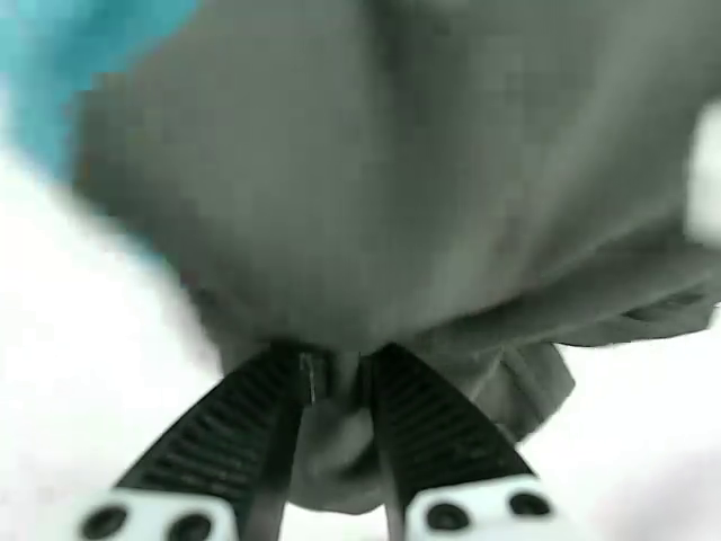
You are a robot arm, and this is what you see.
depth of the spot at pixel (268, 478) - 3.5 in
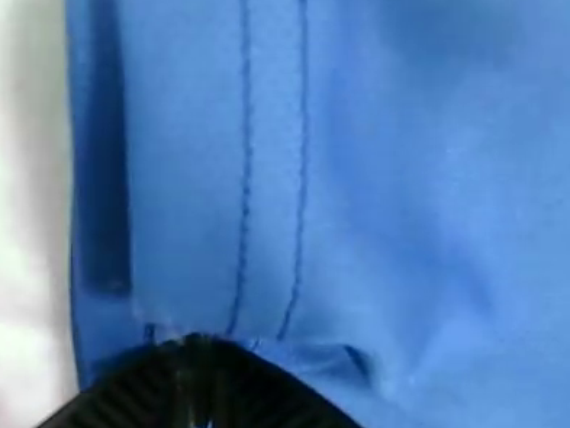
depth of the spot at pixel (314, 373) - 5.5 in
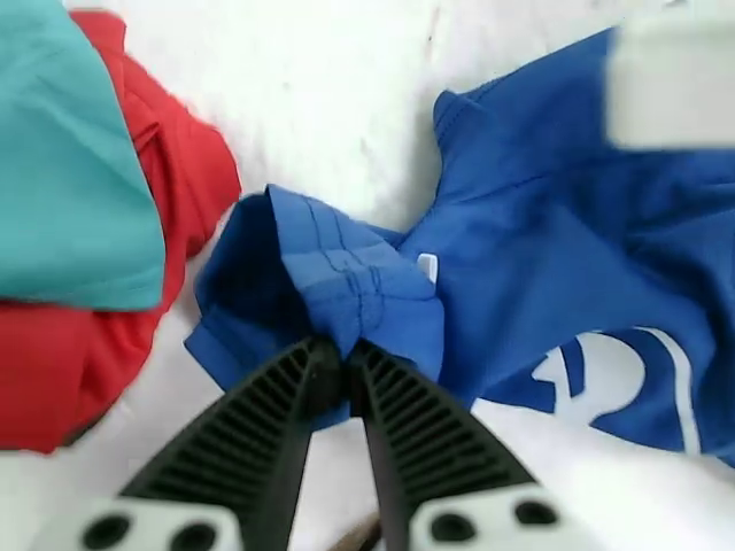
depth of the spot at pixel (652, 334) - 8.8 in
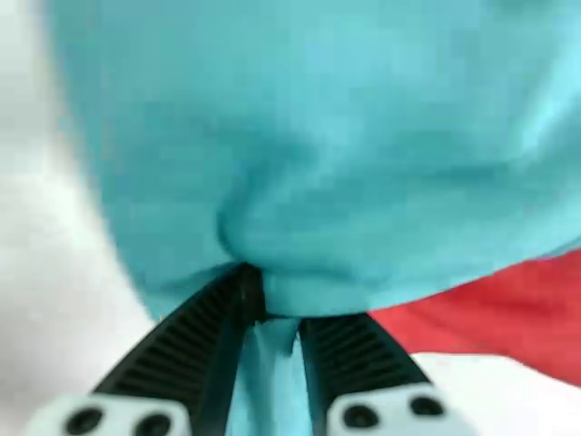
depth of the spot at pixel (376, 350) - 3.6 in
